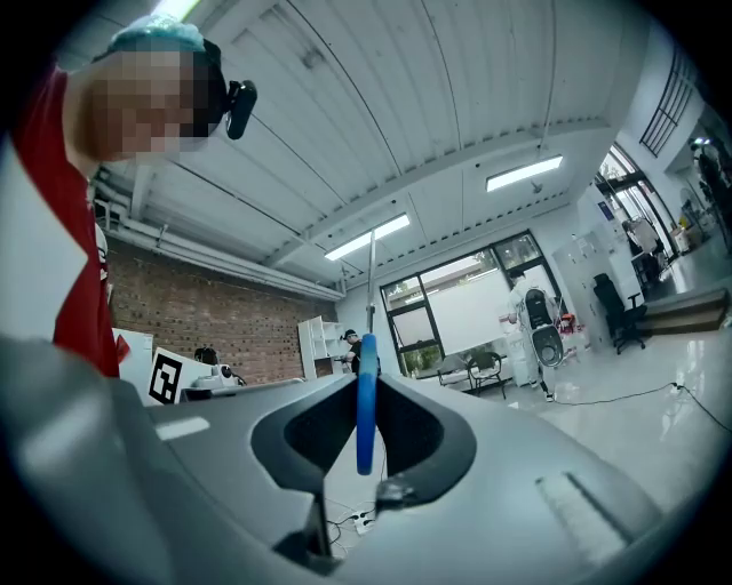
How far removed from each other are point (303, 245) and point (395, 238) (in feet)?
4.896

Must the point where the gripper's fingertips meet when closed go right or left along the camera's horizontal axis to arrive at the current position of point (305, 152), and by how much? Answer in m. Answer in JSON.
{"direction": "left", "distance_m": 0.544}

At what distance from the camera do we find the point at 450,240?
122.89 inches

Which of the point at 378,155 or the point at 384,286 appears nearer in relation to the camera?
the point at 378,155

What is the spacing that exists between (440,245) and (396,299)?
1.475 meters

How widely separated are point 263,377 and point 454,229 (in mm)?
3911

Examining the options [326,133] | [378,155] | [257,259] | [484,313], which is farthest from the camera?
[484,313]

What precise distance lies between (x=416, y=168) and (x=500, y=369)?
2816 millimetres

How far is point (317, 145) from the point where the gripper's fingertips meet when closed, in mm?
1745

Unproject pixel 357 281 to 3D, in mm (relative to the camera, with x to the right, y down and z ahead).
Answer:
(-262, -177, 3903)

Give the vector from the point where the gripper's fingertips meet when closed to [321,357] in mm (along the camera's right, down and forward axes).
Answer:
(-725, 1005, 2428)

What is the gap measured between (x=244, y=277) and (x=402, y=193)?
2312 millimetres

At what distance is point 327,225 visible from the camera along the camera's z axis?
2.002 metres

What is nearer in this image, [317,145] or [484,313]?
[317,145]

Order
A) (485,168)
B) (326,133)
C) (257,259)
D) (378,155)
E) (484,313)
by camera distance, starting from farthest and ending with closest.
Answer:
1. (484,313)
2. (257,259)
3. (485,168)
4. (378,155)
5. (326,133)

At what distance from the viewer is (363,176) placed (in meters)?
1.614

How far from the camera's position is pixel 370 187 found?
177.3cm

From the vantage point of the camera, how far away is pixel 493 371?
2.044 meters

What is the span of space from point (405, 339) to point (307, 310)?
2.083 meters

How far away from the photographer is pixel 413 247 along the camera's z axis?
128.25 inches

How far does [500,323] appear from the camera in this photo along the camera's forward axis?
2311 millimetres

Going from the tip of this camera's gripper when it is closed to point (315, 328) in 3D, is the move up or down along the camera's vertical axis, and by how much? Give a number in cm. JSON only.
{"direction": "down", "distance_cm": 57.5}

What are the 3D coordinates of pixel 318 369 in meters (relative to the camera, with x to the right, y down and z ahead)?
(-0.895, 1.430, 2.836)

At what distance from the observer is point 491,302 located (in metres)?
2.910

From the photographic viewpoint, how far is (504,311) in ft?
7.668

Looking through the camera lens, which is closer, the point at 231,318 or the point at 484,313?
the point at 231,318

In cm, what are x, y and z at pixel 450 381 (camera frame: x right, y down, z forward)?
(126.6, 143.4, 236.0)
